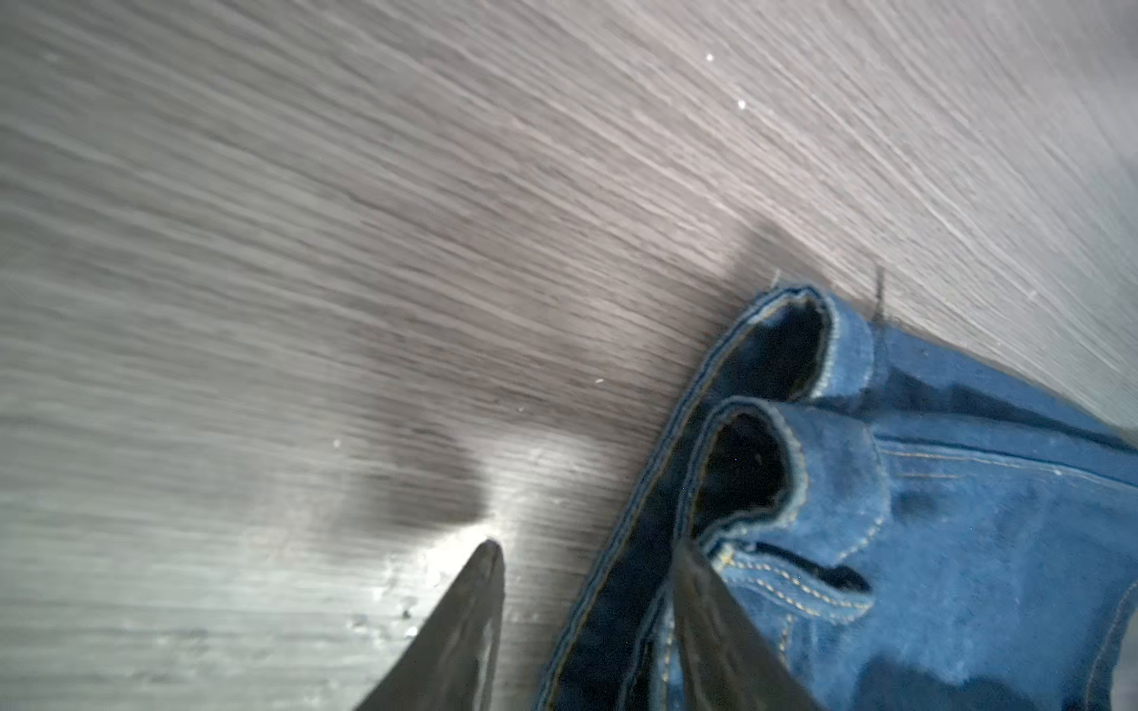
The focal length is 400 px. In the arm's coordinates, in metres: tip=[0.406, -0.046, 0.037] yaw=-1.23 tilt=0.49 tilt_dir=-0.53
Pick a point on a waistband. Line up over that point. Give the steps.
Waistband: pixel (831, 467)
Going straight down, the gripper lands at: (550, 522)
Error right in the image ≈ 0.064 m
Error up in the image ≈ 0.020 m
Image right, in the arm's axes = (cos(yaw), sin(yaw)) = (cos(-1.23), sin(-1.23)) = (0.334, -0.942)
Image up, in the arm's axes = (-sin(yaw), cos(yaw)) = (0.942, 0.334)
Move = error right × image right + error up × image up = 0.064 × (0.334, -0.942) + 0.020 × (0.942, 0.334) = (0.040, -0.054) m
Target = tip + move = (0.406, -0.046) + (0.040, -0.054) = (0.446, -0.100) m
Distance to move = √(0.040² + (-0.054)²) = 0.067 m
Lined up already (within 0.02 m)? 0.067 ≥ 0.02, so no
